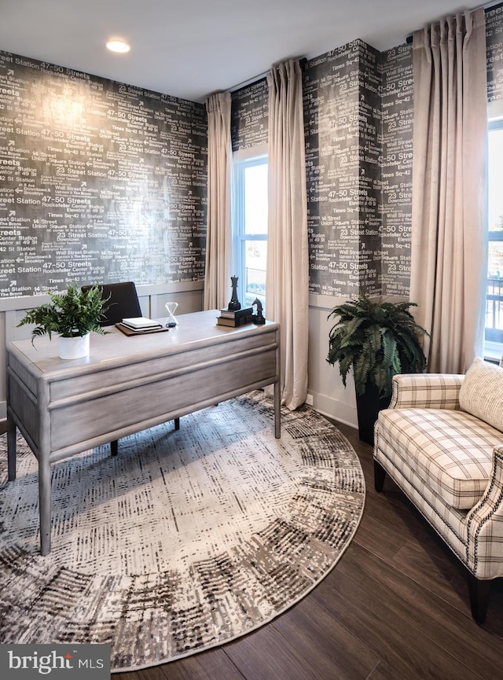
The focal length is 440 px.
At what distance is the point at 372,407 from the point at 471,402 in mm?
797

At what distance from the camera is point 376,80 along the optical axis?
10.2 feet

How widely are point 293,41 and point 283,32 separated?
146 mm

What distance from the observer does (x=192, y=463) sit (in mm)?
2703

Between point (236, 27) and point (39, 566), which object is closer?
point (39, 566)

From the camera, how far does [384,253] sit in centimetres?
326

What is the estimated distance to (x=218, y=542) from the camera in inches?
78.0

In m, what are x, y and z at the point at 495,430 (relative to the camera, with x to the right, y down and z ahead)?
(1.09, 0.40, 1.99)

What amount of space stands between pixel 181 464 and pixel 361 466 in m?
1.08

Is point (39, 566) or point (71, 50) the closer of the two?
point (39, 566)

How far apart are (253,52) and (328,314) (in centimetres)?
194

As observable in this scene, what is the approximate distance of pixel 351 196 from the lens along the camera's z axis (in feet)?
10.1

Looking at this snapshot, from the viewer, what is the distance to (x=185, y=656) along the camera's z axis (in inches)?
56.6

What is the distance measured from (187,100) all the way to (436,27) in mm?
2234

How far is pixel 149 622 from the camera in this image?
1.55m

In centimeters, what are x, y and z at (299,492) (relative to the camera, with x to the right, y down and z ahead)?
(25, 81, 237)

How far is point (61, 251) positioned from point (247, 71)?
2.04 metres

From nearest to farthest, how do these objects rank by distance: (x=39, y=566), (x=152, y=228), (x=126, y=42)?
1. (x=39, y=566)
2. (x=126, y=42)
3. (x=152, y=228)

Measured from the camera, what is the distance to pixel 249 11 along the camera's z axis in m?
2.58

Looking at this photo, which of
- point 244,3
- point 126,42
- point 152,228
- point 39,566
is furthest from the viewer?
point 152,228

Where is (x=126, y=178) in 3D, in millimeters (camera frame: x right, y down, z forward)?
(-1059, -1370, 3777)

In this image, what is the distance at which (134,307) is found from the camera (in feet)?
10.3
